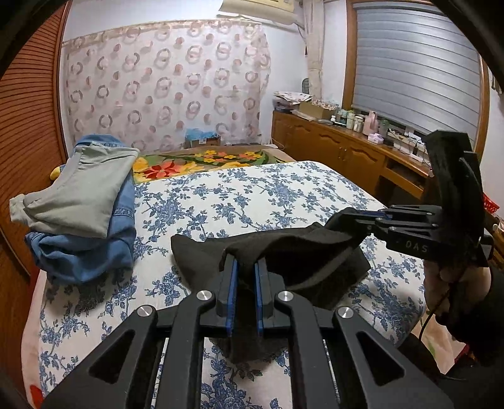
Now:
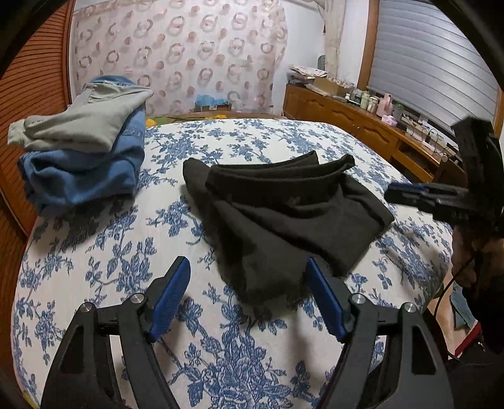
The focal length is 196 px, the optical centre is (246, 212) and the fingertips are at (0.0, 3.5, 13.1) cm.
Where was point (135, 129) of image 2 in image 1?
[125, 207]
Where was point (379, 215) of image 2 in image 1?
[354, 266]
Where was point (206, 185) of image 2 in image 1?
[191, 261]
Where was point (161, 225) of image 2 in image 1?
[158, 296]
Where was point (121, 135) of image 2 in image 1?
[113, 216]
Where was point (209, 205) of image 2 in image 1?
[195, 279]
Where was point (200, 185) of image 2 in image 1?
[186, 261]
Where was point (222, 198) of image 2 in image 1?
[206, 272]
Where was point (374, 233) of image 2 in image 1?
[348, 284]
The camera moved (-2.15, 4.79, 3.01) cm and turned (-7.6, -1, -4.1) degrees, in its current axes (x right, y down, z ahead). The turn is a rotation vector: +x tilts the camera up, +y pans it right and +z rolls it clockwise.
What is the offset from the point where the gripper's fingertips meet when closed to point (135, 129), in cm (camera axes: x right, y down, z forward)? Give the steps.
Same point in image 1: (125, 207)
Lens distortion: too large to triangulate
Estimated depth ≈ 17.7 cm
Right of the camera ≈ -12.3 cm
Down from the camera ≈ -9.2 cm
Offset = (right, down, depth) - fingertips = (-12.3, -9.2, 17.7) - (0.0, 3.5, 13.1) = (-12.3, -12.7, 4.6) cm
Between the fingers? no
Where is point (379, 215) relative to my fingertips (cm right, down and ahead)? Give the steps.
Same point in image 1: (354, 266)
Lens distortion: too large to triangulate
Estimated depth ≈ 18.8 cm
Right of the camera ≈ 15.2 cm
Down from the camera ≈ 0.3 cm
Offset = (right, down, depth) - fingertips = (15.2, 0.3, 18.8) - (0.0, 3.5, 13.1) = (15.2, -3.2, 5.7) cm
Between the fingers? no
